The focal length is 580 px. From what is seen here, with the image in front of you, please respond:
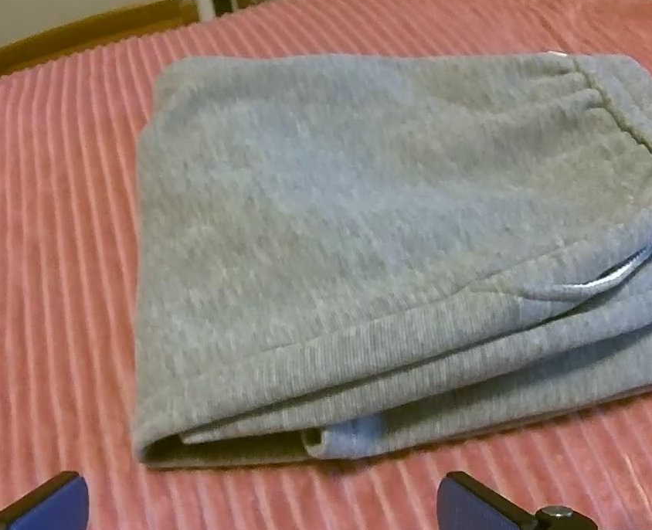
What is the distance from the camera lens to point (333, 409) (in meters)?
0.21

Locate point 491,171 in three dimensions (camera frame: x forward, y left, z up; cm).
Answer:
(29.1, -8.7, 5.0)

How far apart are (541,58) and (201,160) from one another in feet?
0.67

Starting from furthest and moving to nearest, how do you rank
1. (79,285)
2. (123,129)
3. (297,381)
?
(123,129)
(79,285)
(297,381)

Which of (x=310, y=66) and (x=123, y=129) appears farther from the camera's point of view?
(x=123, y=129)

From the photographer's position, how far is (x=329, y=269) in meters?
0.23

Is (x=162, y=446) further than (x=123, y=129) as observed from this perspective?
No

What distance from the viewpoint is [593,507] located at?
0.700 ft

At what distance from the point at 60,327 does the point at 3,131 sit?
24.8cm

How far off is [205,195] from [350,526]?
0.16 m

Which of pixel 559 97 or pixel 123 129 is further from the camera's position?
pixel 123 129

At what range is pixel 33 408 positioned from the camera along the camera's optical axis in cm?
25.4

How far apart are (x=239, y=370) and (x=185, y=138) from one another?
0.463ft

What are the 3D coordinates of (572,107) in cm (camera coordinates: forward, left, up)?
(28.5, -13.4, 8.8)

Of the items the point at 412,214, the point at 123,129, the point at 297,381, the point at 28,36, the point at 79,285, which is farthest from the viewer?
the point at 28,36

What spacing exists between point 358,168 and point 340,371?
0.394 ft

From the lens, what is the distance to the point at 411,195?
10.48 inches

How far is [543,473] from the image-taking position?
8.90 inches

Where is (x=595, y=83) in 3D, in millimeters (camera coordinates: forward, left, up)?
(291, -154, 106)

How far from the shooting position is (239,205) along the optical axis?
256 mm

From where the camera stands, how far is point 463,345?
0.21 m

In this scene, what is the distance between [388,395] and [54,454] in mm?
158

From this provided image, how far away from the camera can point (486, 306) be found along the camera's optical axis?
20.4cm
